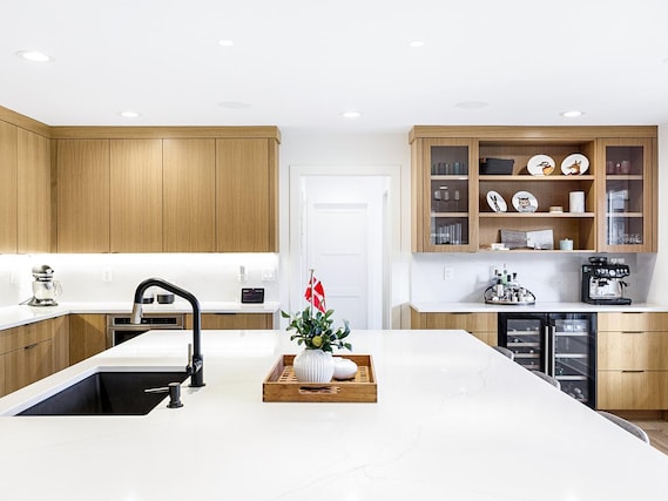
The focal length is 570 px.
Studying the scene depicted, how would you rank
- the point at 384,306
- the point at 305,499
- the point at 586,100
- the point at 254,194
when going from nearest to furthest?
1. the point at 305,499
2. the point at 586,100
3. the point at 254,194
4. the point at 384,306

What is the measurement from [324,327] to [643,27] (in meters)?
2.13

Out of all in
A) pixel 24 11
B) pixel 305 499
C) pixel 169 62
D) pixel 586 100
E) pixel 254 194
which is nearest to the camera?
pixel 305 499

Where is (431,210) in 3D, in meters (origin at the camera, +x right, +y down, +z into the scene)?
(0.84, -0.34, 4.91)

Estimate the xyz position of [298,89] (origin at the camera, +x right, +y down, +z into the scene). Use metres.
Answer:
(-0.23, -1.06, 3.78)

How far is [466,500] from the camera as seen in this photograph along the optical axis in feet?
3.53

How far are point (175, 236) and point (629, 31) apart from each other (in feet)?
12.0

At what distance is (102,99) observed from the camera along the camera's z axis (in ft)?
13.1

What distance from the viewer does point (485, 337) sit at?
4595mm

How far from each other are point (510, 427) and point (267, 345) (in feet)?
4.89

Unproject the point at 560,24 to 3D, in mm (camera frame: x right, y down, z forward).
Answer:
(1055, -1055, 2653)

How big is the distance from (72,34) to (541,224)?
161 inches

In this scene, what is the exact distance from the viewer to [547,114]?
4456mm

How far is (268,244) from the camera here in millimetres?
4886

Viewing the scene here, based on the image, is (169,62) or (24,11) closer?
(24,11)

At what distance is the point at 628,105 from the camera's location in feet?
13.5

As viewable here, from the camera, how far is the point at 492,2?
2.43m

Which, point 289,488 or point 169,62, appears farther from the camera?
point 169,62

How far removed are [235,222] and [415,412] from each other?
3.48 metres

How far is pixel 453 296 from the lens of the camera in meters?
5.24

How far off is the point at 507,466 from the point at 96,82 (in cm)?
338

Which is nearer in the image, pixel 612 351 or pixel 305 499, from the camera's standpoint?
pixel 305 499

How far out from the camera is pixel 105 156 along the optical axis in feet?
16.1
